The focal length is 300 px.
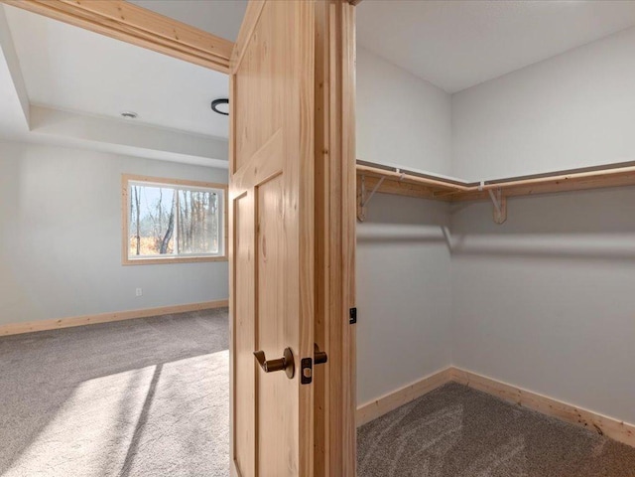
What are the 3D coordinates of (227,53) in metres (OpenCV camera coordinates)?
(-0.41, -0.85, 1.40)

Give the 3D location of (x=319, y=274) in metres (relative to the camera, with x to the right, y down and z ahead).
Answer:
(0.01, 0.11, 0.91)

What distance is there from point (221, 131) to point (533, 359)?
4382 mm

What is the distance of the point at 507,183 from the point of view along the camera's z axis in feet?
6.87

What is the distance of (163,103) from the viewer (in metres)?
3.41

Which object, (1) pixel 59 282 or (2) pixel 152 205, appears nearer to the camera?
(1) pixel 59 282

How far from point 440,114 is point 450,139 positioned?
0.24 m

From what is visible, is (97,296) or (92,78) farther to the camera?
(97,296)

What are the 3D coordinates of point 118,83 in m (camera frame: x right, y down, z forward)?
(-1.94, -1.51, 2.96)

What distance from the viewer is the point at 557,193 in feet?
6.97

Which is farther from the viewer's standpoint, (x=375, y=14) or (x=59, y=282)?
(x=59, y=282)

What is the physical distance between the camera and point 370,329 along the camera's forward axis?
2068 millimetres

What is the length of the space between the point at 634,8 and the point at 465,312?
2.17 meters

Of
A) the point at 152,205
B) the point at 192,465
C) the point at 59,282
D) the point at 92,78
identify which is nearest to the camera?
the point at 192,465

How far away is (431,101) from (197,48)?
190 cm

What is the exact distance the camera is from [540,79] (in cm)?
220

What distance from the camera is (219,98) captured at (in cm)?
332

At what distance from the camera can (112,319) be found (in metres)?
4.32

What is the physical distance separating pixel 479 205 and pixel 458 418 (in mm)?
1612

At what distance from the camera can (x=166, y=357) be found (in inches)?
121

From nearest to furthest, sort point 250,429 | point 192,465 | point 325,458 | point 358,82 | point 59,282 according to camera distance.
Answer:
1. point 325,458
2. point 250,429
3. point 192,465
4. point 358,82
5. point 59,282

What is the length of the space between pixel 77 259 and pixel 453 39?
4928mm

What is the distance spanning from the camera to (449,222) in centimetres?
267
